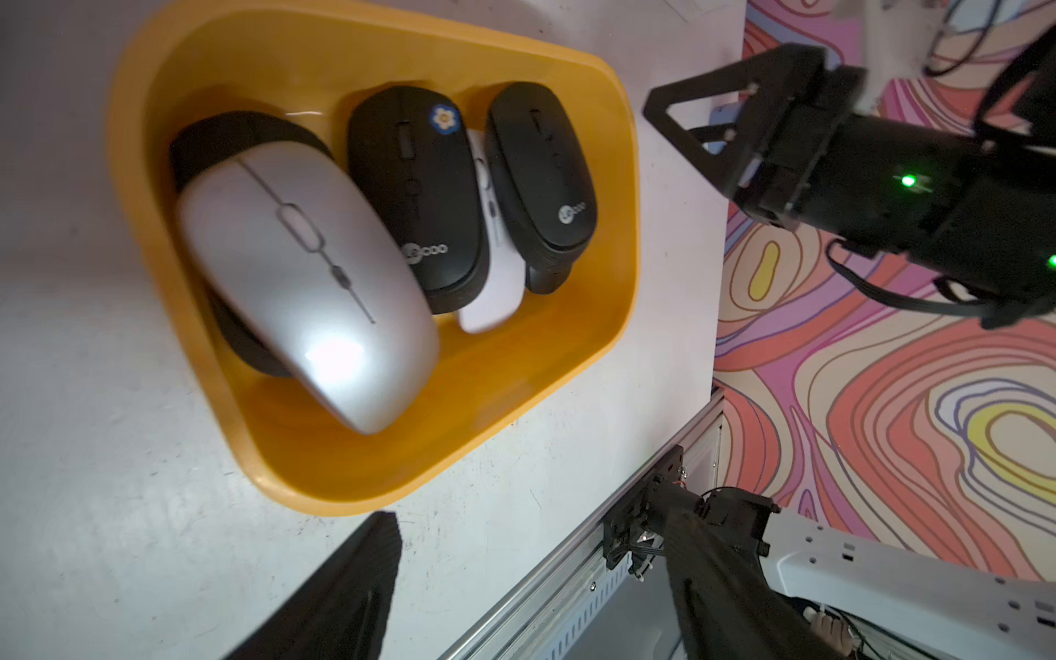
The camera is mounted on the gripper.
I'd like to know the width of the silver mouse seen at (295, 251). Round it. Answer: 6 centimeters
nearer the camera? the silver mouse seen at (295, 251) or the black mouse seen at (412, 168) Answer: The silver mouse
